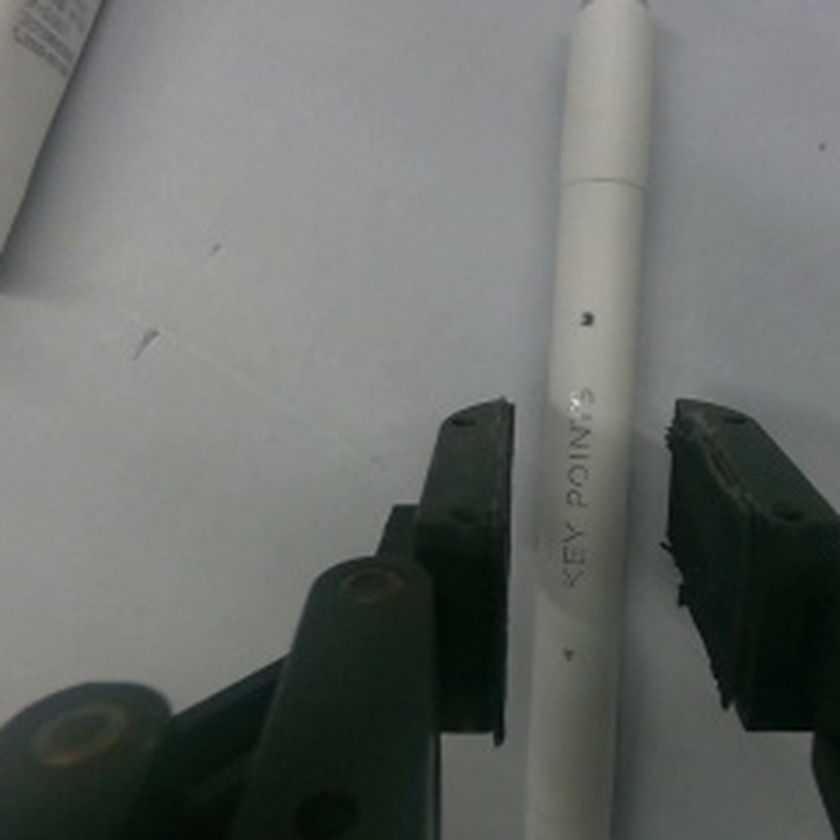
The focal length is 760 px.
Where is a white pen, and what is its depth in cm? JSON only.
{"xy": [600, 225], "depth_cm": 11.2}
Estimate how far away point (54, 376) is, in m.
0.12
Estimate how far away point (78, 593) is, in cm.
12.4
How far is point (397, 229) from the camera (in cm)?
12.0
